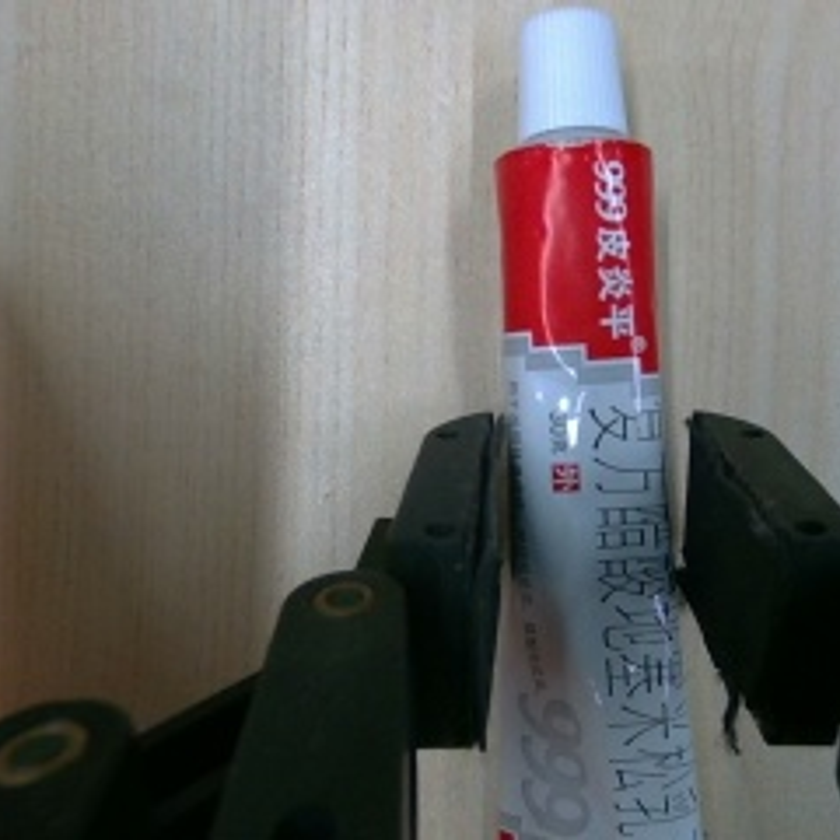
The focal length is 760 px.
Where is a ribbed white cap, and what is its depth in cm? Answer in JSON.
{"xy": [568, 36], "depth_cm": 9.6}
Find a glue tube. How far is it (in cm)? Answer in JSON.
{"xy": [593, 715], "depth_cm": 10.0}
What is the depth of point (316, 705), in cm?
5.4
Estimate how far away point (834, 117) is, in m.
0.12
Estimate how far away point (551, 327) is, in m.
0.10
